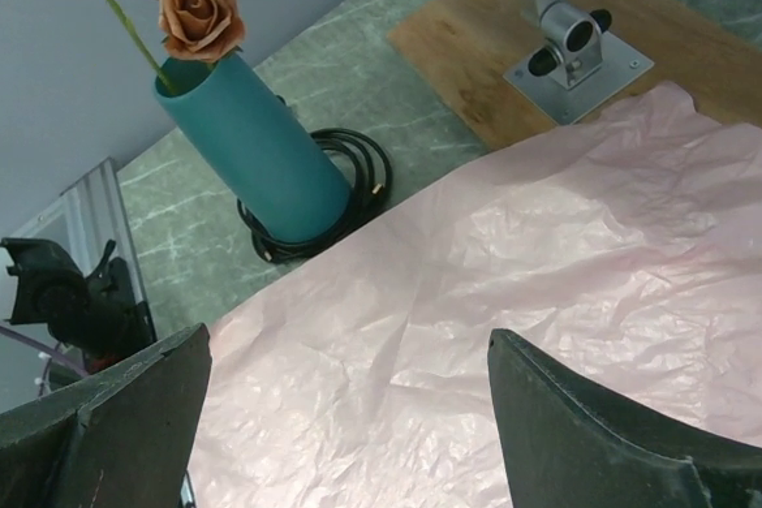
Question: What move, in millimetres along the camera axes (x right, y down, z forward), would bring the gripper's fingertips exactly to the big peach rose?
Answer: [-91, -162, 178]

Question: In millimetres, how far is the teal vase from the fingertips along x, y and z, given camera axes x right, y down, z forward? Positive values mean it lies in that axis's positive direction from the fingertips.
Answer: [-98, -136, 313]

